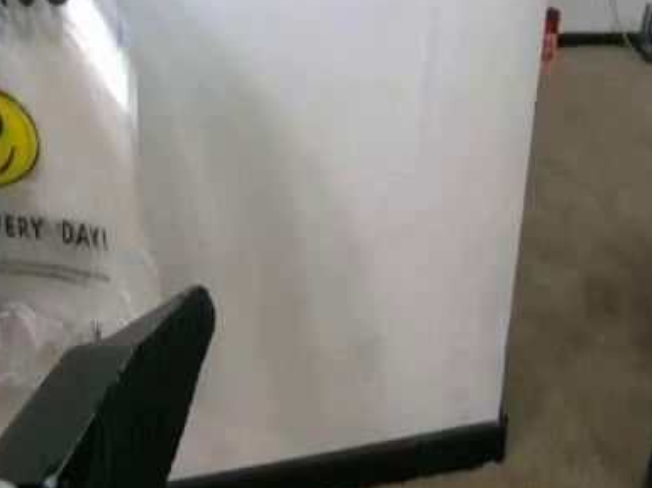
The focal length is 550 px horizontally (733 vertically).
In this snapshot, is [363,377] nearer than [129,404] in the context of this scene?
No

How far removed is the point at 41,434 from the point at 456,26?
0.53 meters

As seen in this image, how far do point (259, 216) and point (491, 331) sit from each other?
30.7 cm

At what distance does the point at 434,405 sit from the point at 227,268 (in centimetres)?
29.8

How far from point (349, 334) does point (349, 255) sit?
77 millimetres

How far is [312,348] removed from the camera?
25.28 inches

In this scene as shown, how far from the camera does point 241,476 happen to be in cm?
69.2

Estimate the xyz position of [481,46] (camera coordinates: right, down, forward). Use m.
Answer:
(0.158, -0.149, 0.557)

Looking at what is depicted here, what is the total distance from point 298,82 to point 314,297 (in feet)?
0.58

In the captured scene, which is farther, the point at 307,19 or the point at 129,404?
the point at 307,19

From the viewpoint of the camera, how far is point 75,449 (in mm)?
77

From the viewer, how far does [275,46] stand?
20.94 inches

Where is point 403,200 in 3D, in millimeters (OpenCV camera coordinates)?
(85, -34, 599)

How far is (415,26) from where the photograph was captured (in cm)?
54.3

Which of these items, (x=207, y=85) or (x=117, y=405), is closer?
(x=117, y=405)

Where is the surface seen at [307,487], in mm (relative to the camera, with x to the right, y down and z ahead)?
(-24, 235, 704)

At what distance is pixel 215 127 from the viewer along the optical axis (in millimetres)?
545

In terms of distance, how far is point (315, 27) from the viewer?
0.53 m

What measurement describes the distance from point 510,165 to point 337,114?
198 mm

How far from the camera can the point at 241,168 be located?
562 millimetres

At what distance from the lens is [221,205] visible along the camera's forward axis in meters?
0.57
